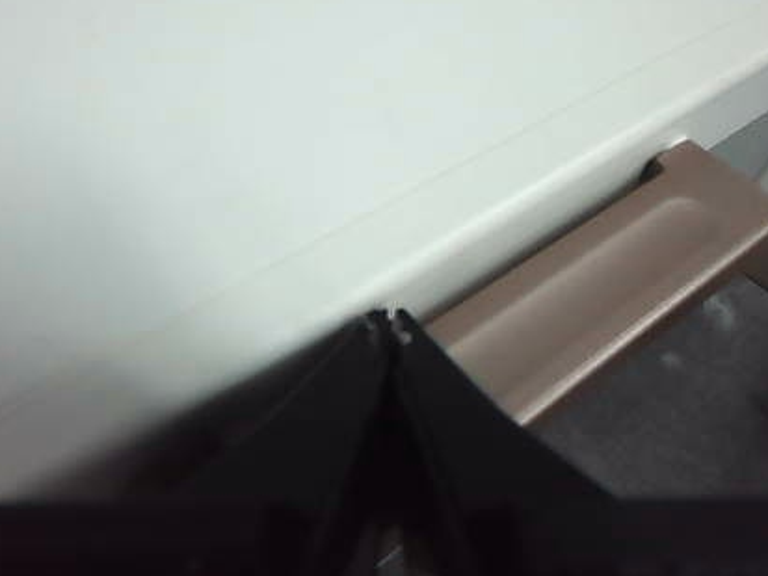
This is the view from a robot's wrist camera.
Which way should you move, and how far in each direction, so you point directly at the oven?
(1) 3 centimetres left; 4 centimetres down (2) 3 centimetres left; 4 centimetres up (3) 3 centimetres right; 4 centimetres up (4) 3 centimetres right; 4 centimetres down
(2) 3 centimetres left; 4 centimetres up

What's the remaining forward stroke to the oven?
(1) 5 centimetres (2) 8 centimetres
(2) 8 centimetres

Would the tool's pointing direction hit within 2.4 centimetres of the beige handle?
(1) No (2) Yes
(1) No

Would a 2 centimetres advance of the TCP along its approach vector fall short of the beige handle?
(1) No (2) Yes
(2) Yes

